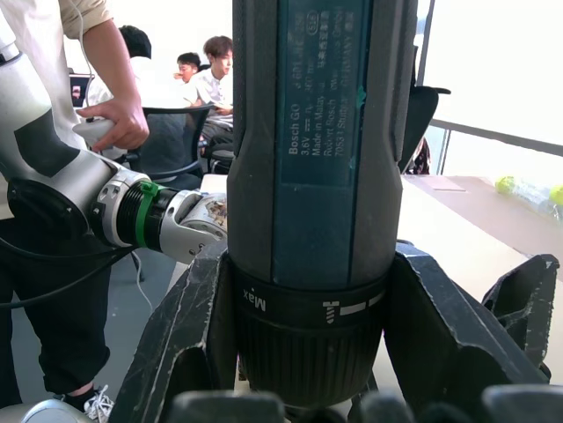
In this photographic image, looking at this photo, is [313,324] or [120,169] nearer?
[313,324]

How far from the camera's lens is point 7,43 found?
22.1cm

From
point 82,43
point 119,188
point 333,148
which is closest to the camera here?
point 333,148

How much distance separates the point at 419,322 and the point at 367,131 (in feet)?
0.124

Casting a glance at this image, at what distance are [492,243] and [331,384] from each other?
0.466 metres

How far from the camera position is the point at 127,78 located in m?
0.679

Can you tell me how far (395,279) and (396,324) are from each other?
0.010 metres

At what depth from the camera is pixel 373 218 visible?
0.067m

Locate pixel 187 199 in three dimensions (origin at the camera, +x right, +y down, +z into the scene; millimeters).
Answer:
(-80, -8, 282)

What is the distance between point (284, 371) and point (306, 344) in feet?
0.034

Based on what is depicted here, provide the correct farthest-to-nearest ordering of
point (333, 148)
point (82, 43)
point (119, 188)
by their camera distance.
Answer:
point (82, 43) > point (119, 188) > point (333, 148)

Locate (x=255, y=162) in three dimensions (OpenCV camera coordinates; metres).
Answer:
(-0.006, -0.009, 0.065)

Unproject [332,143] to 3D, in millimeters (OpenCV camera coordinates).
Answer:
(8, -12, 62)

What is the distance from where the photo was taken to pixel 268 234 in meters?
0.067

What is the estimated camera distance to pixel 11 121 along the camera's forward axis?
9.21 inches

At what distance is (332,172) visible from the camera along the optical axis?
0.063 m

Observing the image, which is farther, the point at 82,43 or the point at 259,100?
the point at 82,43

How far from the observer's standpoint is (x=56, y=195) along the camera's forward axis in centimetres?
26.3

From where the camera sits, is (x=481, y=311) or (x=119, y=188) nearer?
(x=481, y=311)

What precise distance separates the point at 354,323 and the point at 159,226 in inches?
9.31

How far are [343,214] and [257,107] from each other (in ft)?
0.083

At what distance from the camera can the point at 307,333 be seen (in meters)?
0.072

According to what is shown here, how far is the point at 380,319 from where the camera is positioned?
3.17 inches
